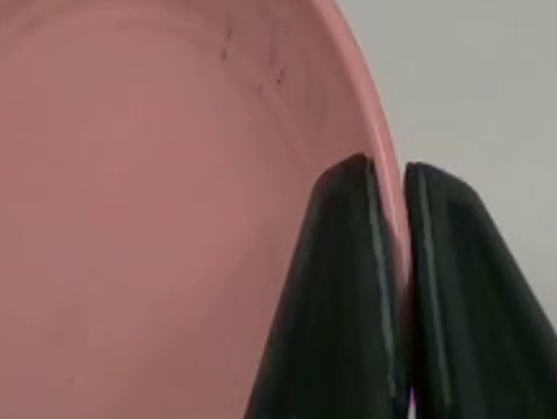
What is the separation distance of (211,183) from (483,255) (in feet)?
0.226

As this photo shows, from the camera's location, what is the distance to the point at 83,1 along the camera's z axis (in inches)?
7.17

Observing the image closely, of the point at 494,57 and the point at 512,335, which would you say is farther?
the point at 494,57

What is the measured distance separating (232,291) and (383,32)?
0.395 meters

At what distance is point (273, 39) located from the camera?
0.153 metres

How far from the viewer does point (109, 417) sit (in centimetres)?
17.1

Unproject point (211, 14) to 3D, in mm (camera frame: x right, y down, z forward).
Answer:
(-13, -38, 164)

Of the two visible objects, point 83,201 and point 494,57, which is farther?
point 494,57

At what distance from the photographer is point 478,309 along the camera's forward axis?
0.101 m

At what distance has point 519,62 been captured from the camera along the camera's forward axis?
0.495 m

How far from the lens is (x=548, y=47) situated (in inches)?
19.67

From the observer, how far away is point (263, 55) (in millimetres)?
156

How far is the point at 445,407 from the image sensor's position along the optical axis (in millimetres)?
91

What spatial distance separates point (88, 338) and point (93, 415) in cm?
1.6

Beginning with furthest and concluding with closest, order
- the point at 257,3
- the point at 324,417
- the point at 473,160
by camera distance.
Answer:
the point at 473,160 > the point at 257,3 > the point at 324,417

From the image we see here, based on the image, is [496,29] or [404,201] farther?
[496,29]

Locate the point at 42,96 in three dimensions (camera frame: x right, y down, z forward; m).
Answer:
(-0.052, -0.025, 0.189)

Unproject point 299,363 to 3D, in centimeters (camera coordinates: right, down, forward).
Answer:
(0.2, 1.7, 9.4)

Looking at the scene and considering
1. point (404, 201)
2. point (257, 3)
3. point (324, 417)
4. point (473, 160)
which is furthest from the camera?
point (473, 160)

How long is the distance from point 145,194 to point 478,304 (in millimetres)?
89

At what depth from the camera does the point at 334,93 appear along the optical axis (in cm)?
13.9

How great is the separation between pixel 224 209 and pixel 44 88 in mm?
57

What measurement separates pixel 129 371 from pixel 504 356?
0.094 metres
